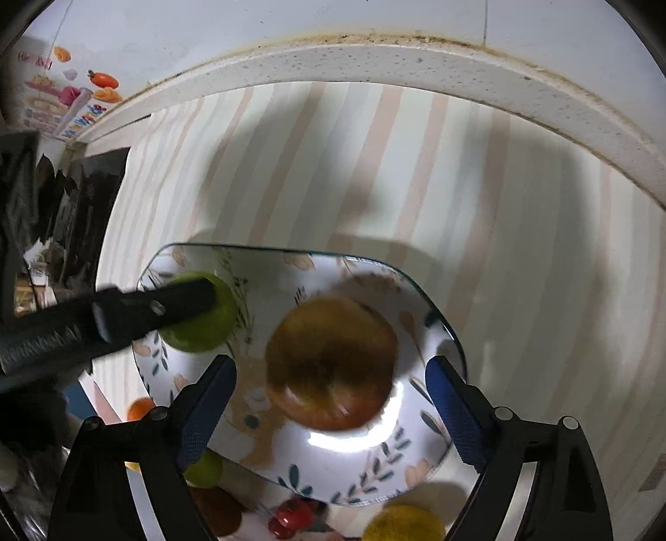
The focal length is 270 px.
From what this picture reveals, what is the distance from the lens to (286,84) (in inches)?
7.69

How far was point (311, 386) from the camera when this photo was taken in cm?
9.8

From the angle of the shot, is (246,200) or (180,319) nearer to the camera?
(180,319)

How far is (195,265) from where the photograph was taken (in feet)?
0.613

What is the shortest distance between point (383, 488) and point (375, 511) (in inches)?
2.25

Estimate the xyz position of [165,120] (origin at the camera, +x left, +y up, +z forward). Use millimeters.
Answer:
(221, 206, 262)

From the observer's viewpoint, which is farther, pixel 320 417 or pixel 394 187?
pixel 394 187

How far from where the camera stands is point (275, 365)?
0.346 feet

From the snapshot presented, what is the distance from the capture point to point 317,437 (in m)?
0.151

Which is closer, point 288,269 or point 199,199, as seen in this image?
point 288,269

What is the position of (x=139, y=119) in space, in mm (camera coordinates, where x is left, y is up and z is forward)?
(321, 260, 303)

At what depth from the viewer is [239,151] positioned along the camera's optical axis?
20.5 cm

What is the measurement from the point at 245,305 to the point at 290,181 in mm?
94

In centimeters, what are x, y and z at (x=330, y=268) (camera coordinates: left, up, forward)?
(0.1, 0.1, 14.2)

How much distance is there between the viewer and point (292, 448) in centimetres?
15.3

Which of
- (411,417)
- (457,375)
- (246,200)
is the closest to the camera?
(457,375)

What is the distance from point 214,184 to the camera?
0.691 feet

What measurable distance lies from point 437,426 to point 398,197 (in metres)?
0.134

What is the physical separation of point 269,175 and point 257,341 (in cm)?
12.2

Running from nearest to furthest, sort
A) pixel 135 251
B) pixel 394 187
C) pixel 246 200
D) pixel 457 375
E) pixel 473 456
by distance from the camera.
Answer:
pixel 473 456
pixel 457 375
pixel 394 187
pixel 246 200
pixel 135 251

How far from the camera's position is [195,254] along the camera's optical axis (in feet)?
0.589

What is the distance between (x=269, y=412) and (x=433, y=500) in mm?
139

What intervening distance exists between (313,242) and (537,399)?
0.180 m
